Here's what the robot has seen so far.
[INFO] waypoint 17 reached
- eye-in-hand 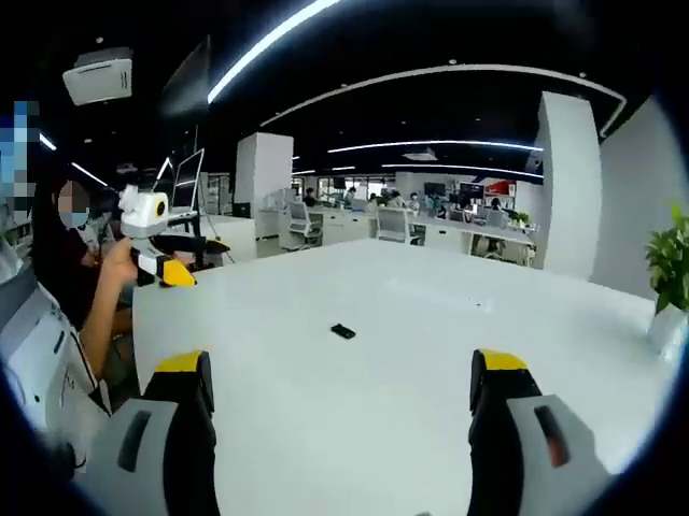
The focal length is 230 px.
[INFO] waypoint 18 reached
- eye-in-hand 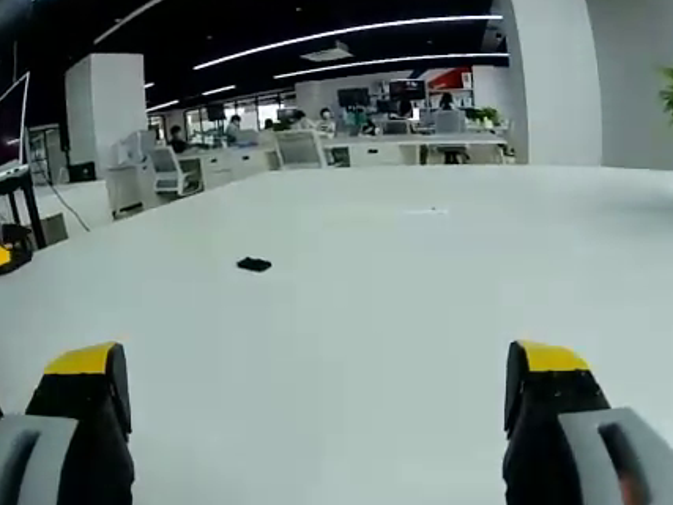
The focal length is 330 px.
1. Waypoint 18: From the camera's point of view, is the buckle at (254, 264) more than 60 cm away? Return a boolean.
false
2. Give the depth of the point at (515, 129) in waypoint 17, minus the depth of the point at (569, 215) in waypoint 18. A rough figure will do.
221 cm
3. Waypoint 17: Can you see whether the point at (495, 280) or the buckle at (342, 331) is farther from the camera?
the point at (495, 280)
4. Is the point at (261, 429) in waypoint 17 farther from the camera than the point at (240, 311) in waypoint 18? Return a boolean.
false
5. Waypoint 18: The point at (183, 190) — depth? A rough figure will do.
~325 cm
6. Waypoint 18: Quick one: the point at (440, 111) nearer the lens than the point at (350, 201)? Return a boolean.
false
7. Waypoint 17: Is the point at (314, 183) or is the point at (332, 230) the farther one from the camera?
the point at (314, 183)
